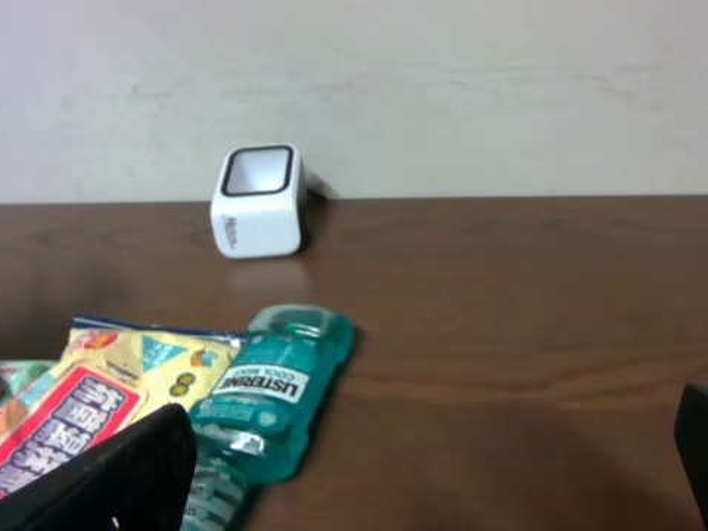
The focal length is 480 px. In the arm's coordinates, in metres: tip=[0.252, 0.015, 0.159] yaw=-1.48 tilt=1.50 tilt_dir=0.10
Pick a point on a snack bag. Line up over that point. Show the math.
Snack bag: pixel (126, 370)
Going straight down, the gripper lands: below the image
Gap right in the image ≈ -0.200 m
Gap up in the image ≈ 0.170 m
Image right, in the arm's axes = (cos(yaw), sin(yaw)) = (cos(-1.48), sin(-1.48)) = (0.091, -0.996)
Image up, in the arm's axes = (-sin(yaw), cos(yaw)) = (0.996, 0.091)
Move = gap right × image right + gap up × image up = -0.200 × (0.091, -0.996) + 0.170 × (0.996, 0.091) = (0.151, 0.215) m
Goal = tip + move = (0.252, 0.015) + (0.151, 0.215) = (0.403, 0.230) m
Length of the move = √(0.151² + 0.215²) = 0.263 m
Lined up to begin with (within 0.02 m)? 0.263 ≥ 0.02, so no
